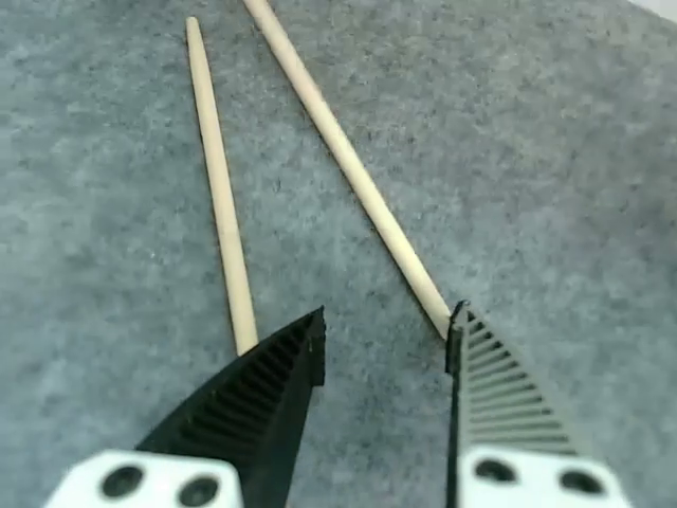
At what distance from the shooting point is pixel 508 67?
6.33 inches

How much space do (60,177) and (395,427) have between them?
0.361ft

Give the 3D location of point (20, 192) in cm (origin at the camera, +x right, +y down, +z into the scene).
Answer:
(-8.5, -1.6, 12.8)

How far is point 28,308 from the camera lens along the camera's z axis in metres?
0.117

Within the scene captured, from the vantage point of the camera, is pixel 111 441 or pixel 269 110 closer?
pixel 111 441

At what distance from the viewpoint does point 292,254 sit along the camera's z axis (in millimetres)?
130

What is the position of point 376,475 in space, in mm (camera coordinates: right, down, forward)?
(9, 52, 113)

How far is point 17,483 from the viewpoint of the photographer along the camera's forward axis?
10.4 cm

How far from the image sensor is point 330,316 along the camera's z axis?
0.125 m

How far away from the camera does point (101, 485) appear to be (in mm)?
71

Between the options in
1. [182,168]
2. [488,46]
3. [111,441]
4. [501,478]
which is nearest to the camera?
[501,478]

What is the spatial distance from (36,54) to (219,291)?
94 mm

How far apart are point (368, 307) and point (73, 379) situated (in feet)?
0.240

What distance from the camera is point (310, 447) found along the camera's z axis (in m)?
0.113

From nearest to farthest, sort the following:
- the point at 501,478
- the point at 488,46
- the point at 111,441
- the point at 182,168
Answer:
the point at 501,478 → the point at 111,441 → the point at 182,168 → the point at 488,46

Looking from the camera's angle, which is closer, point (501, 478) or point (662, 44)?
point (501, 478)

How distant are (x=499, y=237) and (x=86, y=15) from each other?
144mm

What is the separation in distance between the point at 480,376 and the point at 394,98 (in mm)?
92

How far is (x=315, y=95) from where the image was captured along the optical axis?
14.8 cm

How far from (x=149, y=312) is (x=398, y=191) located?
0.075 metres

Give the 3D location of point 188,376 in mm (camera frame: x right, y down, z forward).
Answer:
(-36, 30, 116)

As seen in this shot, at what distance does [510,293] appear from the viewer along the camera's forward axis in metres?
0.133
